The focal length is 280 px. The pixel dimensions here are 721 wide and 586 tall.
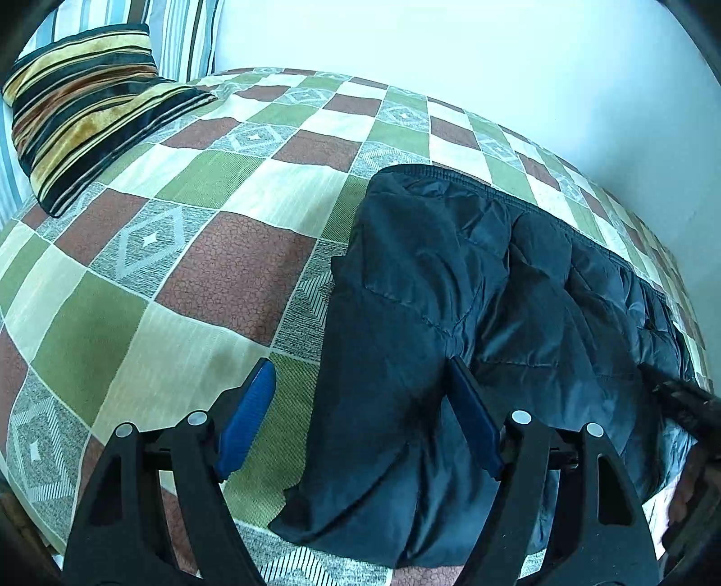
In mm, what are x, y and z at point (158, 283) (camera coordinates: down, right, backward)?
(-10, -149, -172)

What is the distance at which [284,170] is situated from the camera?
0.887 ft

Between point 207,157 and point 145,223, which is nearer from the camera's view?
point 145,223

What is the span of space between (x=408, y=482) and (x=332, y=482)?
0.029m

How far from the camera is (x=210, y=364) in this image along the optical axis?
0.496 ft

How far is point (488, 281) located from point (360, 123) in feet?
1.115

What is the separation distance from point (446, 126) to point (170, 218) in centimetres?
47.7

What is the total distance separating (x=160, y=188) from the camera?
0.748ft

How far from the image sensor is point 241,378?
0.497 ft

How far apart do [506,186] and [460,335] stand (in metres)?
0.332

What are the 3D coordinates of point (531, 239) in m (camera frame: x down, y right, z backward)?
(-0.051, 0.154, -0.213)

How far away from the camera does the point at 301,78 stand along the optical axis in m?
0.495

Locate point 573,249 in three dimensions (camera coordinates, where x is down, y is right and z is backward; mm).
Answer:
(-49, 223, -226)

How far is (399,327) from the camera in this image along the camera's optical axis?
12.0 centimetres

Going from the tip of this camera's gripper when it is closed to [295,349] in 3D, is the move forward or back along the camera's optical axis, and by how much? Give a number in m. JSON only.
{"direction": "forward", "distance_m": 0.038}

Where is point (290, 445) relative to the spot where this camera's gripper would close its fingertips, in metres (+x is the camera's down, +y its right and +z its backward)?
(0.046, -0.037, -0.004)

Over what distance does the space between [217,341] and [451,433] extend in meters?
0.142

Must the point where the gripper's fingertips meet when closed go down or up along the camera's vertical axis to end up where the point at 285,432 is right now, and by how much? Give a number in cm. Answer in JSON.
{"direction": "down", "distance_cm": 4.0}

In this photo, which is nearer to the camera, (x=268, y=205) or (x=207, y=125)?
(x=268, y=205)

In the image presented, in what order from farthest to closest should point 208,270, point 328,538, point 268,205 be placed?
point 268,205 > point 208,270 > point 328,538

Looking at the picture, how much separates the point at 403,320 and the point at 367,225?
0.061 metres

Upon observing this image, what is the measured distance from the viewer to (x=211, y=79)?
475 millimetres

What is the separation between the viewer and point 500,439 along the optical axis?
0.066m

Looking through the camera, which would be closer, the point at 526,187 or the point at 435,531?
the point at 435,531

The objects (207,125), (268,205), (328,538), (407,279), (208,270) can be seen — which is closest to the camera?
(328,538)

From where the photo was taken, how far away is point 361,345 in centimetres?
11.4

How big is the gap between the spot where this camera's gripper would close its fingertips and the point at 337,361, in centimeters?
2.3
